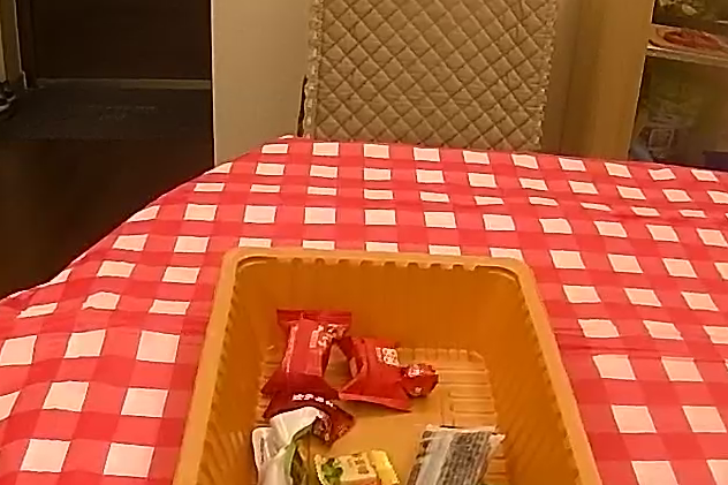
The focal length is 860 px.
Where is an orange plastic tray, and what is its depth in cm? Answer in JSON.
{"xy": [472, 316], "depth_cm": 61.2}
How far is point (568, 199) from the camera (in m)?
0.860
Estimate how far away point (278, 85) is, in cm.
171.2
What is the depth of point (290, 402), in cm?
55.1
